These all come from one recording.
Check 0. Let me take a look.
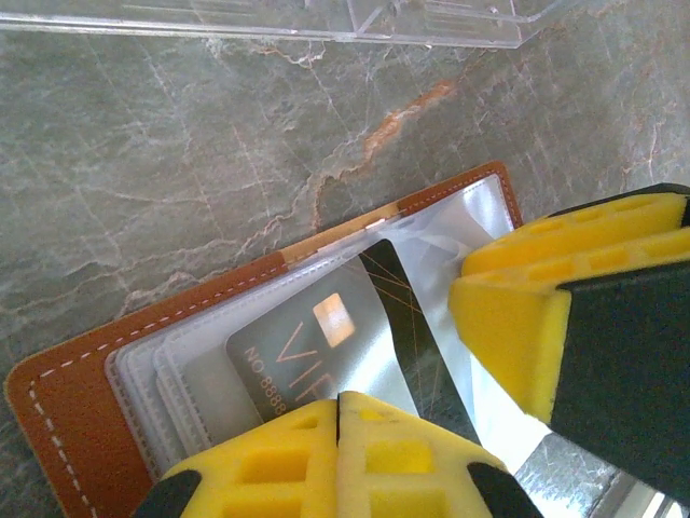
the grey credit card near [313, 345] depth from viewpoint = 10 centimetres
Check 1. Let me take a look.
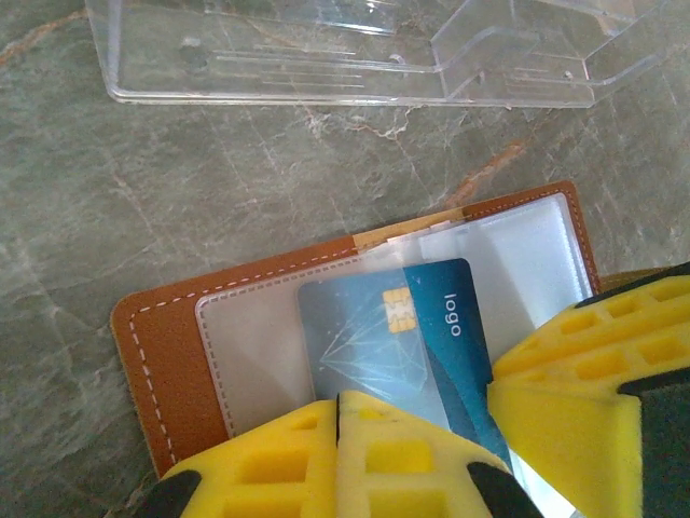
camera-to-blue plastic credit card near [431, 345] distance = 11 centimetres
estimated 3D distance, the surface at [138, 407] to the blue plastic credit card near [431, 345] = 7 centimetres
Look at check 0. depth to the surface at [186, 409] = 8 centimetres
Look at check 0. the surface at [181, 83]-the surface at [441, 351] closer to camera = the surface at [181, 83]
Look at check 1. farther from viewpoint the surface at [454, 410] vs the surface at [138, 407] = the surface at [454, 410]
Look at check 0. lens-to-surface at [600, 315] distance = 9 centimetres
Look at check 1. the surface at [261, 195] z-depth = 10 centimetres
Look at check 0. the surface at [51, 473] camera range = 7 centimetres
